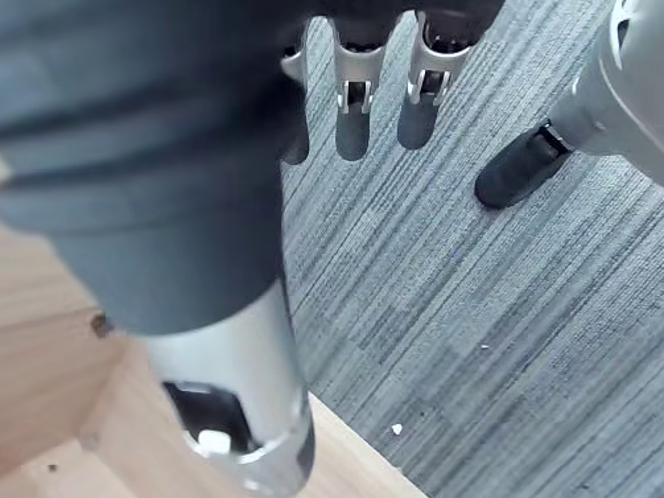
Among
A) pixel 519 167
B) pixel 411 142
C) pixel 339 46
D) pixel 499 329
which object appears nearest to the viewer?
pixel 339 46

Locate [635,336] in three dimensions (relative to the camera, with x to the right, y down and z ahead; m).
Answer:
(0.391, 0.112, 0.548)

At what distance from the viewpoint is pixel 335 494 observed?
0.61m

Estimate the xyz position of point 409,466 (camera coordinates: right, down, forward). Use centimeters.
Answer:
(12.0, 34.2, 64.4)

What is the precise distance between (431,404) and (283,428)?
623mm

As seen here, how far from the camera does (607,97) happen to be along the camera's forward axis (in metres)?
0.23

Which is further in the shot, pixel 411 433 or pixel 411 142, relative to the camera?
pixel 411 433

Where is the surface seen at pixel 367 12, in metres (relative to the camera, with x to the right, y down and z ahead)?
(0.005, -0.033, 0.056)

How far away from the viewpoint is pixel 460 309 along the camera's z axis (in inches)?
23.98

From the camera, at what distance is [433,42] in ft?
0.34

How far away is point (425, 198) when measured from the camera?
0.61m

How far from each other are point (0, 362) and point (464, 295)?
0.61 metres

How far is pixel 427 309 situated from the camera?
2.045ft

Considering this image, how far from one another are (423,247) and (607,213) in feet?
0.78

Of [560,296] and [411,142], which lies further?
[560,296]

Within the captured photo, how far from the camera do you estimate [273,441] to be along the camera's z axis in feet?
0.21

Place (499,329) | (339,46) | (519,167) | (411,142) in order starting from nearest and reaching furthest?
(339,46)
(411,142)
(519,167)
(499,329)

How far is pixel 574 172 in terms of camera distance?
21.96 inches

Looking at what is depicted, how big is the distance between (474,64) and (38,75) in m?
0.64

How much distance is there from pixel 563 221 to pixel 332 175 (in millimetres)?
335

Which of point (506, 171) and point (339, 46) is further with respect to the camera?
point (506, 171)

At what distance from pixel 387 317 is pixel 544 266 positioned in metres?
0.23

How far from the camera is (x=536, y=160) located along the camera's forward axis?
0.53 m
